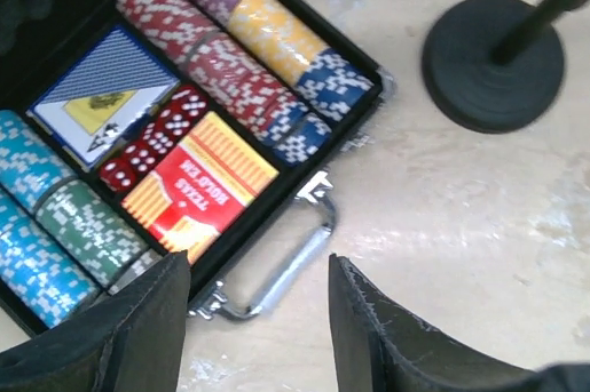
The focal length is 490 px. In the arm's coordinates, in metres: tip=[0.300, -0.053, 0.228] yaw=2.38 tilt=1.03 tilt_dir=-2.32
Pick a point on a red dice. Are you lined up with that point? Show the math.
Red dice: pixel (157, 138)
Where the gripper would land if it went straight down: (274, 270)
Error right in the image ≈ -0.082 m
Error up in the image ≈ 0.090 m
Image right, in the arm's axes = (cos(yaw), sin(yaw)) = (cos(2.38), sin(2.38)) = (-0.724, 0.690)
Image up, in the arm's axes = (-sin(yaw), cos(yaw)) = (-0.690, -0.724)
Move = error right · image right + error up · image up = -0.082 · (-0.724, 0.690) + 0.090 · (-0.690, -0.724) = (-0.003, -0.122) m
Goal = tip + move = (0.300, -0.053) + (-0.003, -0.122) = (0.297, -0.175) m
Distance to move = √((-0.003)² + (-0.122)²) = 0.122 m
Lined up (within 0.02 m)? 0.122 ≥ 0.02, so no
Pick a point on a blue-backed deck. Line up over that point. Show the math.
Blue-backed deck: pixel (100, 98)
Where the gripper would land if it went straight down: (274, 270)
Error right in the image ≈ -0.124 m
Error up in the image ≈ 0.120 m
Image right, in the arm's axes = (cos(yaw), sin(yaw)) = (cos(2.38), sin(2.38)) = (-0.724, 0.690)
Image up, in the arm's axes = (-sin(yaw), cos(yaw)) = (-0.690, -0.724)
Move = error right · image right + error up · image up = -0.124 · (-0.724, 0.690) + 0.120 · (-0.690, -0.724) = (0.007, -0.172) m
Goal = tip + move = (0.300, -0.053) + (0.007, -0.172) = (0.307, -0.225) m
Distance to move = √(0.007² + (-0.172)²) = 0.172 m
Lined up before the move (within 0.02 m)? 0.172 ≥ 0.02, so no
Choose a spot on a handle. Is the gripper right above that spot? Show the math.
Handle: pixel (292, 257)
Where the gripper would land if it went straight down: (274, 270)
Error right in the image ≈ 0.014 m
Error up in the image ≈ 0.009 m
Image right, in the arm's axes = (cos(yaw), sin(yaw)) = (cos(2.38), sin(2.38)) = (-0.724, 0.690)
Image up, in the arm's axes = (-sin(yaw), cos(yaw)) = (-0.690, -0.724)
Move = error right · image right + error up · image up = 0.014 · (-0.724, 0.690) + 0.009 · (-0.690, -0.724) = (-0.016, 0.003) m
Goal = tip + move = (0.300, -0.053) + (-0.016, 0.003) = (0.284, -0.050) m
Distance to move = √((-0.016)² + 0.003²) = 0.016 m
Lined up (within 0.02 m)? 0.016 < 0.02, so yes
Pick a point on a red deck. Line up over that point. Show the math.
Red deck: pixel (198, 191)
Where the gripper would land if it went straight down: (274, 270)
Error right in the image ≈ -0.052 m
Error up in the image ≈ 0.054 m
Image right, in the arm's axes = (cos(yaw), sin(yaw)) = (cos(2.38), sin(2.38)) = (-0.724, 0.690)
Image up, in the arm's axes = (-sin(yaw), cos(yaw)) = (-0.690, -0.724)
Move = error right · image right + error up · image up = -0.052 · (-0.724, 0.690) + 0.054 · (-0.690, -0.724) = (0.000, -0.075) m
Goal = tip + move = (0.300, -0.053) + (0.000, -0.075) = (0.300, -0.128) m
Distance to move = √(0.000² + (-0.075)²) = 0.075 m
Lined up before the move (within 0.02 m)? 0.075 ≥ 0.02, so no
